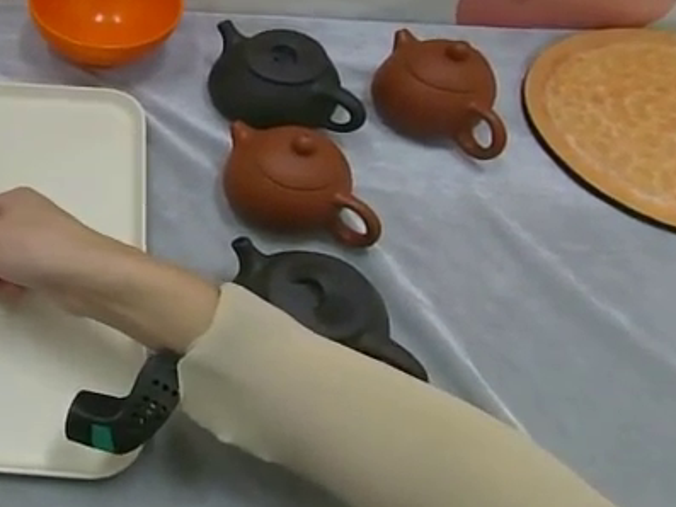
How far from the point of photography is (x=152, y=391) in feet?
1.190

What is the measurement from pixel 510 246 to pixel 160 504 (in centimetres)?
29.5

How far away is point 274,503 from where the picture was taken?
440 mm

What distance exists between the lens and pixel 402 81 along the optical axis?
59.5 centimetres

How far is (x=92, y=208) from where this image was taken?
49.0cm

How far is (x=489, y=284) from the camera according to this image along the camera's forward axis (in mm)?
561

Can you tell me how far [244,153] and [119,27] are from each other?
0.160m

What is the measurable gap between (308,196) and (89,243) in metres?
0.170

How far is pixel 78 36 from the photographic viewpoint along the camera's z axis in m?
0.545

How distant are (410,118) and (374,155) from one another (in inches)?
1.49

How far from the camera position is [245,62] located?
0.557 meters

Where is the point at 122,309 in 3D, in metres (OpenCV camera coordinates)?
(-0.096, 0.031, 0.369)

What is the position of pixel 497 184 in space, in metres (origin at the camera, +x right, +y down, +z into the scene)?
(0.102, -0.054, 0.612)

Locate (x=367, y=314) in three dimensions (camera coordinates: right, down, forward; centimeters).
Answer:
(1.4, 3.7, 47.4)

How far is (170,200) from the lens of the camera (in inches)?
20.49

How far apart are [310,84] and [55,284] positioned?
0.850ft

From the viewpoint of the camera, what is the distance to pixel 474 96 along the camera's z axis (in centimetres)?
59.0
